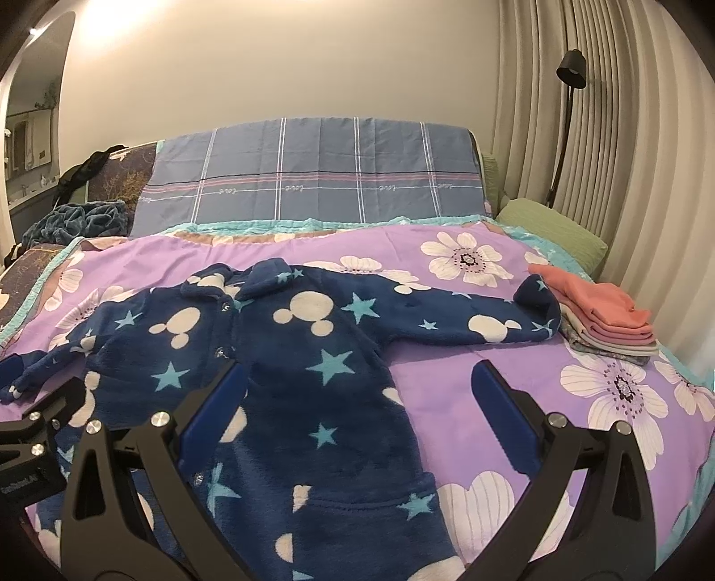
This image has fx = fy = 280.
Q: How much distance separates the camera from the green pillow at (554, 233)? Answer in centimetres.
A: The camera is 82.8 cm from the green pillow at (554, 233).
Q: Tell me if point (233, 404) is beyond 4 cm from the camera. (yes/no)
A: Yes.
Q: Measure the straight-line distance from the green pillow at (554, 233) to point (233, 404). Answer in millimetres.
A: Approximately 1103 mm.
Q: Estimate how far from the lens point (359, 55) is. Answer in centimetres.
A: I'd say 97.6 cm.
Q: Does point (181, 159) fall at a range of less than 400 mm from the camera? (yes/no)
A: No.
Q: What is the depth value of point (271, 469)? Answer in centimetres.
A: Depth: 18.6 cm.
